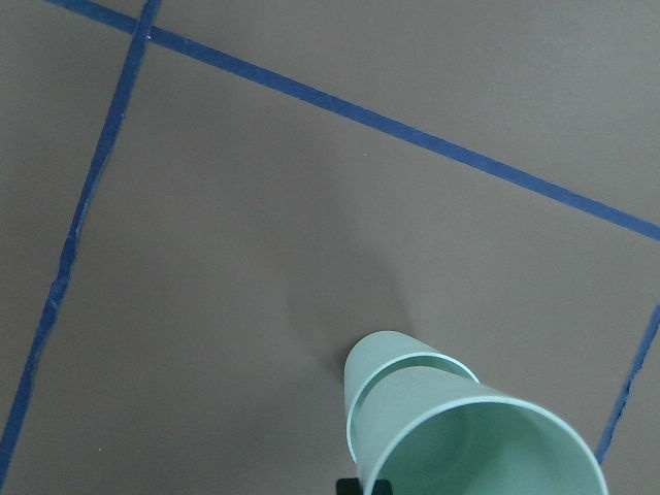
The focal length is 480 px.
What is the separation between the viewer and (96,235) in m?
0.303

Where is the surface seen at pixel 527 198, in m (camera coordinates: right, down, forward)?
(0.136, -0.035, 0.330)

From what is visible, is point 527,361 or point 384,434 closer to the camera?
point 384,434

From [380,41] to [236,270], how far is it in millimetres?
175

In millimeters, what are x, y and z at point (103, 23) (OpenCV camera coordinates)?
(-138, -138, 290)

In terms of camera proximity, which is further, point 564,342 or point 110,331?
point 564,342

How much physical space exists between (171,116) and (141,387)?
0.177m

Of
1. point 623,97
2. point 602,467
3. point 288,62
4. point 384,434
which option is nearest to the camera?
point 384,434

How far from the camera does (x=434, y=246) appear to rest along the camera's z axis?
32.6 cm

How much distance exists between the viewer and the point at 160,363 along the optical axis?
315 mm

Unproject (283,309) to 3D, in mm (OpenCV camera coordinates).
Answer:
(-31, 40, 320)

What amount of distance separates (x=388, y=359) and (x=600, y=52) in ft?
0.833

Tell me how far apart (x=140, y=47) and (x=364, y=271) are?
0.653 ft

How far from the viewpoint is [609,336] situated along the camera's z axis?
34.7 cm

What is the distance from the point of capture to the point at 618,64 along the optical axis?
32.6cm

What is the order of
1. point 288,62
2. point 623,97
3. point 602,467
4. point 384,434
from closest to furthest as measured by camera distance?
point 384,434, point 288,62, point 623,97, point 602,467

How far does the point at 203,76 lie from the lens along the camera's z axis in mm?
299

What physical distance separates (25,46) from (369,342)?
0.916 ft

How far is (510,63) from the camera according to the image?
0.318 meters

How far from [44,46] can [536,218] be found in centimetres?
33.4

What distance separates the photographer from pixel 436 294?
12.99 inches

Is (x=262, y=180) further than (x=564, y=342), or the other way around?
(x=564, y=342)

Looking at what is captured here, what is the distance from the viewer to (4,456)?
1.017ft
